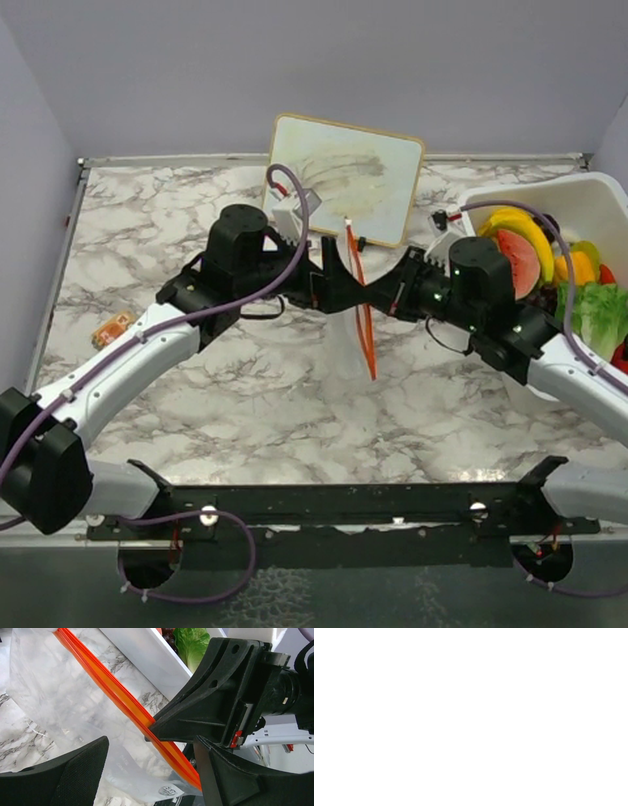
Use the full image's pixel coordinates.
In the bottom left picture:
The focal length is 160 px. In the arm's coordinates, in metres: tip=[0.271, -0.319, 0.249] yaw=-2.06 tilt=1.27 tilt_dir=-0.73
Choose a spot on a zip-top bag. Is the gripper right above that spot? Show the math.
Zip-top bag: at (67, 702)
Spot straight below the gripper: (147, 739)
Gap right in the picture ≈ -0.043 m
Gap up in the picture ≈ 0.105 m
Picture right, in the arm's axes = (cos(yaw), sin(yaw)) = (cos(-2.06), sin(-2.06)) = (-0.470, -0.883)
Picture up, in the arm's axes = (-sin(yaw), cos(yaw)) = (0.883, -0.470)
Move = gap right * picture right + gap up * picture up = -0.043 * (-0.470, -0.883) + 0.105 * (0.883, -0.470) = (0.113, -0.011) m
Target = tip + move = (0.271, -0.319) + (0.113, -0.011) = (0.384, -0.330) m
Distance to move = sqrt(0.113^2 + (-0.011)^2) = 0.114 m
Lined up (within 0.02 m)? 0.114 >= 0.02, so no
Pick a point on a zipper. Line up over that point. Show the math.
Zipper: at (122, 699)
Spot straight below the gripper: (147, 739)
Gap right in the picture ≈ -0.029 m
Gap up in the picture ≈ 0.033 m
Picture right, in the arm's axes = (cos(yaw), sin(yaw)) = (cos(-2.06), sin(-2.06)) = (-0.470, -0.883)
Picture up, in the arm's axes = (-sin(yaw), cos(yaw)) = (0.883, -0.470)
Move = gap right * picture right + gap up * picture up = -0.029 * (-0.470, -0.883) + 0.033 * (0.883, -0.470) = (0.043, 0.010) m
Target = tip + move = (0.271, -0.319) + (0.043, 0.010) = (0.314, -0.309) m
Distance to move = sqrt(0.043^2 + 0.010^2) = 0.044 m
Lined up before the move (within 0.02 m)? 0.044 >= 0.02, so no
